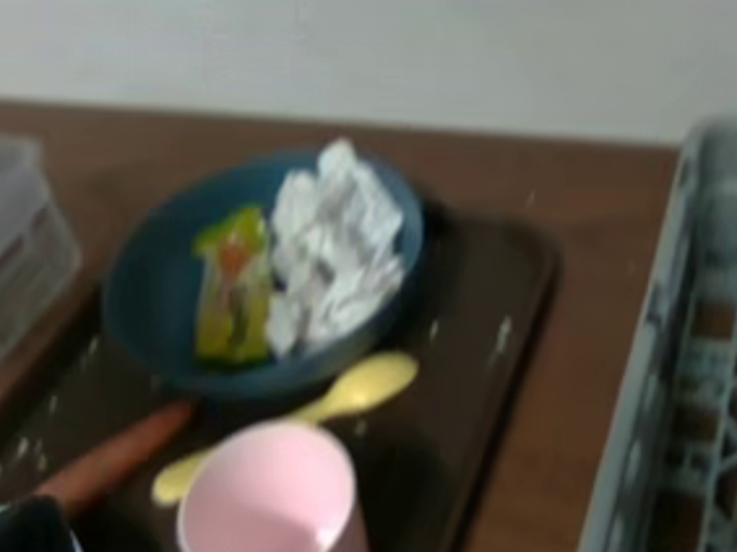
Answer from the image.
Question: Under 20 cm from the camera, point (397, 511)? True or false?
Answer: false

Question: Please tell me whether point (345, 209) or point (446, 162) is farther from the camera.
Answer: point (446, 162)

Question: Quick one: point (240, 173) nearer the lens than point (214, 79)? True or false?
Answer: true

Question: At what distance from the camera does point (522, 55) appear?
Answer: 59.2 cm

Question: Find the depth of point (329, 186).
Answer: 55.8 cm

